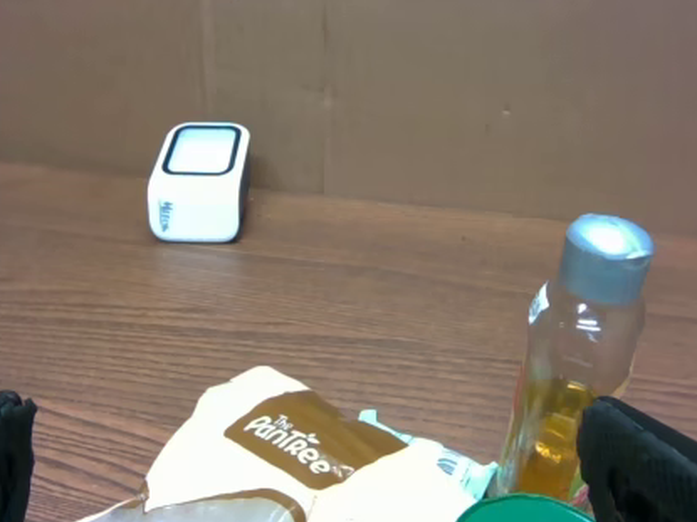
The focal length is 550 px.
1. To widen the gap between the scanner and the bottle at (x=573, y=363), which way in the picture should the scanner be slid, left or right?
left
2. Turn the photo upside down with a half-turn. Is the scanner then to the left or right of the bottle at (x=573, y=363)?
right
3. If pixels are streamed from the bottom row upward, does the bottle at (x=573, y=363) arrive after the scanner?
no
